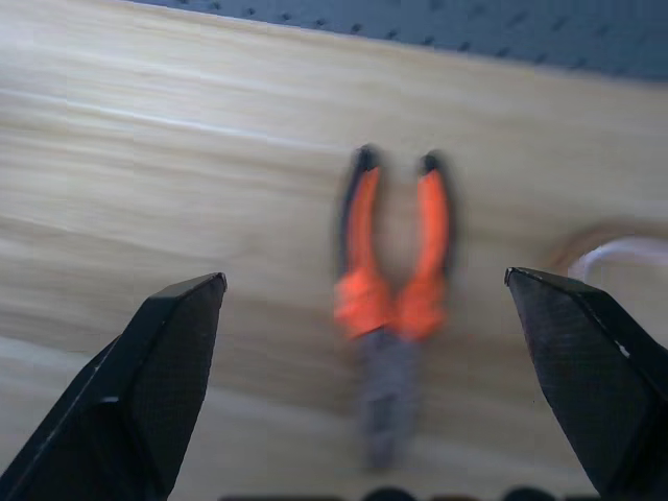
The z-distance from the camera to the spot at pixel (x=103, y=89) is 246 mm.
From the lens, the spot at pixel (x=648, y=348) is about 66 mm away.
Looking at the spot at pixel (x=409, y=207) and the spot at pixel (x=361, y=373), what sits nearer the lens is the spot at pixel (x=361, y=373).
